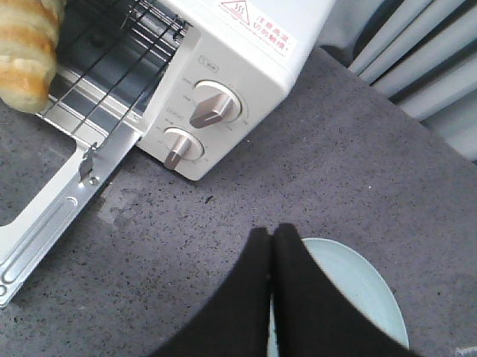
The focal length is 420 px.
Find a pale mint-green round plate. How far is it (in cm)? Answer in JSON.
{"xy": [351, 272], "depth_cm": 45.5}
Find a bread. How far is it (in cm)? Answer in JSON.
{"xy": [32, 2], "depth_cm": 28.9}
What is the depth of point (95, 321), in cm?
33.4
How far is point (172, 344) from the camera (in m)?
0.064
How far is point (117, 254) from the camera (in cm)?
36.2
